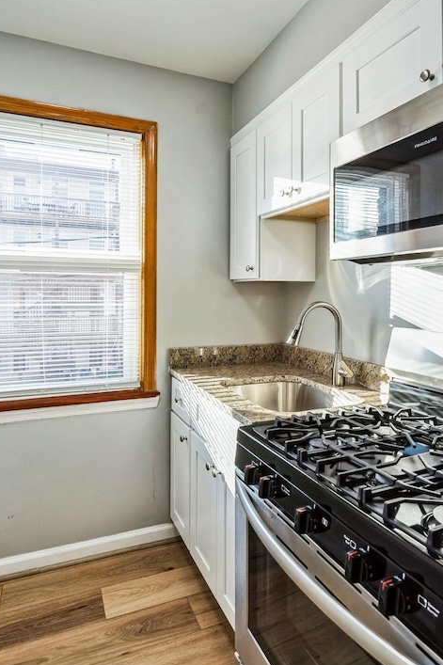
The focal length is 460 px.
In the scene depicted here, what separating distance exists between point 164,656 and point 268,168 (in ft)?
6.70

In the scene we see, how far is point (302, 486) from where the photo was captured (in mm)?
1095

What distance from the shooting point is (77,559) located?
2457mm

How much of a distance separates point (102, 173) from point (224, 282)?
90 centimetres

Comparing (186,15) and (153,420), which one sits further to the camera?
(153,420)

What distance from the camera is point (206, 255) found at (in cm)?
262

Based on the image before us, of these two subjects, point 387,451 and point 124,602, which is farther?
point 124,602

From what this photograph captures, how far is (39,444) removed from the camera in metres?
2.38

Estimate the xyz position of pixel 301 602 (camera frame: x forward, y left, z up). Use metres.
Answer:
(1.13, -0.19, -0.63)

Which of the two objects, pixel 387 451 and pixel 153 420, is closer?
pixel 387 451

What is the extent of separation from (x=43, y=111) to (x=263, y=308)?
5.19ft

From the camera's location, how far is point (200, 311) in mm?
2633

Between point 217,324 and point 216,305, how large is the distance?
0.11m

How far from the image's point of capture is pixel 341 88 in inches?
60.6

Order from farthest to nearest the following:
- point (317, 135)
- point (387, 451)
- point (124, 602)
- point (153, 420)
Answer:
point (153, 420), point (124, 602), point (317, 135), point (387, 451)

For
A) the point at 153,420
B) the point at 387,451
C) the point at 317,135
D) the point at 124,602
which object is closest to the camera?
the point at 387,451

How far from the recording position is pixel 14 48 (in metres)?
2.15

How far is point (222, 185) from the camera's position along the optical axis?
264 cm

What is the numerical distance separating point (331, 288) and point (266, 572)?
134 centimetres

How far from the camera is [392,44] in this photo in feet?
4.23

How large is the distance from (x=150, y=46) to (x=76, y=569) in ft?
8.65

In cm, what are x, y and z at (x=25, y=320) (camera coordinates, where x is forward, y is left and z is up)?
(231, 97, 7)

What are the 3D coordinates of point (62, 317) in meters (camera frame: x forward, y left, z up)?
(2.38, 0.82, 0.08)
